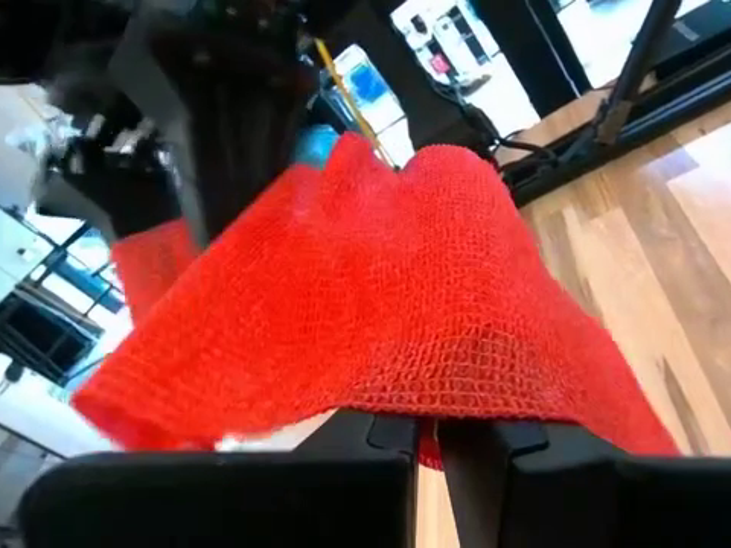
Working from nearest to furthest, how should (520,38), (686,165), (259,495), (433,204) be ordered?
(259,495) → (433,204) → (686,165) → (520,38)

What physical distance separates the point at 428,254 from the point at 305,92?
0.080 meters

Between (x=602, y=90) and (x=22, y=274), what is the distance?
459.0cm

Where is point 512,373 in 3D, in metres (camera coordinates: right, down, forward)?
(0.025, 0.017, 0.082)

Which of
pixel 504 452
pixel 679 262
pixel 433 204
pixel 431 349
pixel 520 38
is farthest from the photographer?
pixel 520 38

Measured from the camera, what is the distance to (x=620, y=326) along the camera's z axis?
413mm

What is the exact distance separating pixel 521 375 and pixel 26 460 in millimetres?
3968

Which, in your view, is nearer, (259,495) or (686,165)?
(259,495)

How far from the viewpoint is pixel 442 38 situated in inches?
117.49

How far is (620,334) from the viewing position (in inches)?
16.04

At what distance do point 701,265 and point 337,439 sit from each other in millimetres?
442

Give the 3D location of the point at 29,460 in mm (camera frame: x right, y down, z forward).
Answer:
(-2157, 1199, 3153)

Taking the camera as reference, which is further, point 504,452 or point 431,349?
point 431,349

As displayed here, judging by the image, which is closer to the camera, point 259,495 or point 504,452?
point 259,495

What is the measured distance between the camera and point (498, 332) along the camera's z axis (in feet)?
0.290

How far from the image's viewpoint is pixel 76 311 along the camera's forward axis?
4.315 m

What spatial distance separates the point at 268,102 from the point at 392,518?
0.140 meters

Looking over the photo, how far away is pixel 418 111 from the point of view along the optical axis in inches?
21.83

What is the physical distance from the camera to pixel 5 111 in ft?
11.664

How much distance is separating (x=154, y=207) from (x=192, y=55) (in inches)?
3.52

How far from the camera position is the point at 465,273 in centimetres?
10.3

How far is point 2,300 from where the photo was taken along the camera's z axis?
3.973 meters

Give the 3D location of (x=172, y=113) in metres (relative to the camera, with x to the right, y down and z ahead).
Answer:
(-0.055, -0.046, 0.141)
